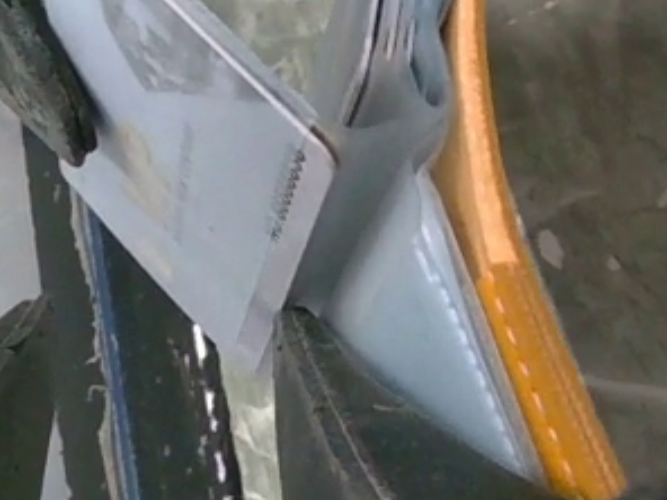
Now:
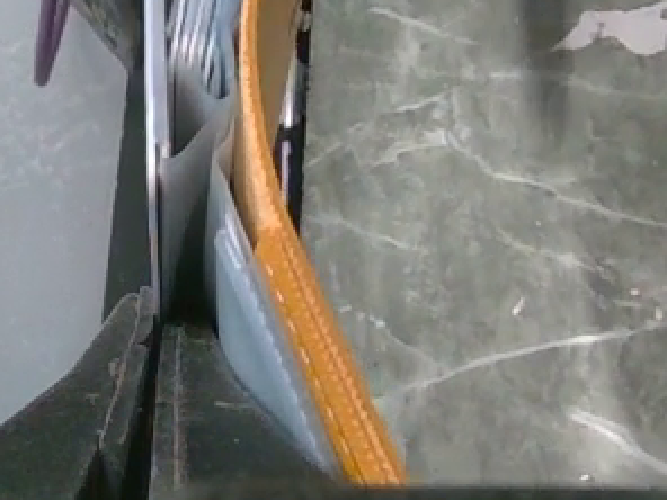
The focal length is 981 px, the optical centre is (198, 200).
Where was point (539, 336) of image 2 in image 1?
hidden
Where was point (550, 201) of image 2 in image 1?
hidden
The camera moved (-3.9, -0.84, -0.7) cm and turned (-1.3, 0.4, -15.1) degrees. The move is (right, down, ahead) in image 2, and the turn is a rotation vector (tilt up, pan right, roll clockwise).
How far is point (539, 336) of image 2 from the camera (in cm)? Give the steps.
Same point in image 1: hidden, so can't triangulate
Depth ≈ 24.6 cm
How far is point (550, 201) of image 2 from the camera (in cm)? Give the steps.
Same point in image 1: hidden, so can't triangulate
Depth ≈ 25.3 cm
